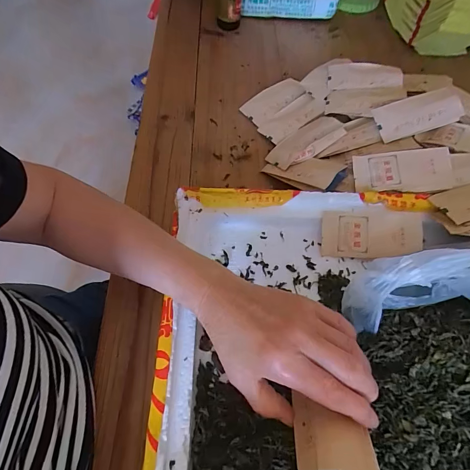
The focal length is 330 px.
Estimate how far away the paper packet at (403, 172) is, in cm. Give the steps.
Opposite edges: (353, 177), (452, 168)
Real size ≈ 12.1 cm
Size in pixels = √((452 − 353)² + (177 − 168)²) = 99 px
Depth = focal length × real size ÷ size in pixels = 330 × 12.1 ÷ 99 = 40.3 cm
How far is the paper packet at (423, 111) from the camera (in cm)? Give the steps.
Opposite edges: (377, 126), (461, 101)
Real size ≈ 11.9 cm
Size in pixels = √((461 − 377)² + (126 − 101)²) = 88 px
Depth = focal length × real size ÷ size in pixels = 330 × 11.9 ÷ 88 = 44.6 cm
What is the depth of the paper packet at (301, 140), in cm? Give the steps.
Opposite edges: (272, 164), (340, 121)
Real size ≈ 11.4 cm
Size in pixels = √((340 − 272)² + (164 − 121)²) = 80 px
Depth = focal length × real size ÷ size in pixels = 330 × 11.4 ÷ 80 = 47.0 cm
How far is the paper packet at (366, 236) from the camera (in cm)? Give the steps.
Opposite edges: (321, 236), (423, 231)
Real size ≈ 11.7 cm
Size in pixels = √((423 − 321)² + (236 − 231)²) = 102 px
Depth = focal length × real size ÷ size in pixels = 330 × 11.7 ÷ 102 = 37.9 cm
